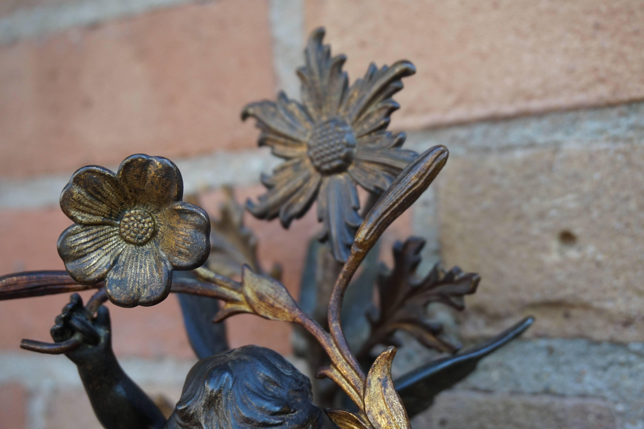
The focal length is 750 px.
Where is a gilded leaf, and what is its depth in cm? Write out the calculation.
Pixel: (401, 195)
Opposite edges: (355, 246), (443, 146)
Size in pixels = sqrt((443 - 355)^2 + (246 - 146)^2) = 133 px
Actual size ≈ 3.9 cm
Distance from the camera = focal length * actual size / size in pixels = 750 * 3.9 / 133 = 22.0 cm
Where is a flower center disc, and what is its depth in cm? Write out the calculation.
Pixel: (332, 146)
Opposite edges: (326, 173), (337, 118)
Size in pixels = sqrt((337 - 326)^2 + (173 - 118)^2) = 56 px
Actual size ≈ 1.9 cm
Distance from the camera = focal length * actual size / size in pixels = 750 * 1.9 / 56 = 25.4 cm
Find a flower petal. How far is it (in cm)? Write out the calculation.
Pixel: (322, 79)
Opposite edges: (318, 28), (325, 120)
Size in pixels = sqrt((325 - 318)^2 + (120 - 28)^2) = 92 px
Actual size ≈ 3.3 cm
Distance from the camera = focal length * actual size / size in pixels = 750 * 3.3 / 92 = 26.9 cm
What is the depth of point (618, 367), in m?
0.296
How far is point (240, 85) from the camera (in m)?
0.374
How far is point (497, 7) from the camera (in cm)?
31.6
